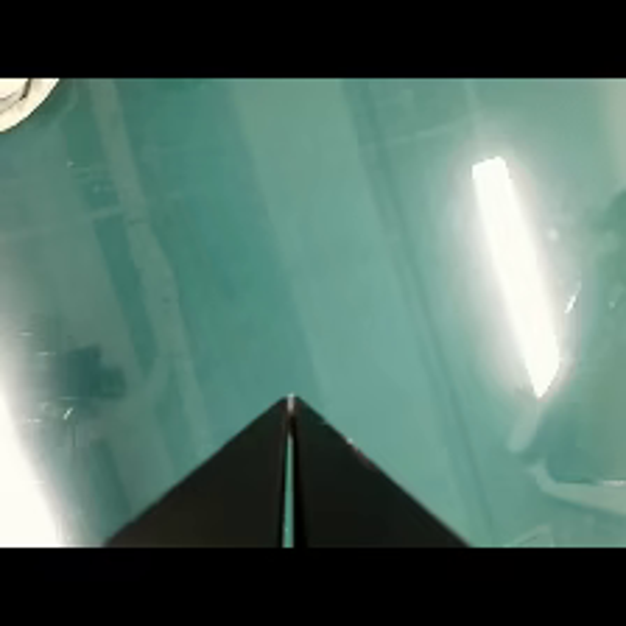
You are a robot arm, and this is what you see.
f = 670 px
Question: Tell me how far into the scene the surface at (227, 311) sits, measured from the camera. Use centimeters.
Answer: Around 48.3 cm

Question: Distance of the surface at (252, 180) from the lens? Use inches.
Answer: Around 19.4 in

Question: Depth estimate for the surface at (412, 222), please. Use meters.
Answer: Around 0.530 m

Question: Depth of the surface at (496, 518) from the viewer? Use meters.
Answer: Around 0.544 m

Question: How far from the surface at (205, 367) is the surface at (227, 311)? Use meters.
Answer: Around 0.043 m

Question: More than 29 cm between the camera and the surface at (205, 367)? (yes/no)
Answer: Yes

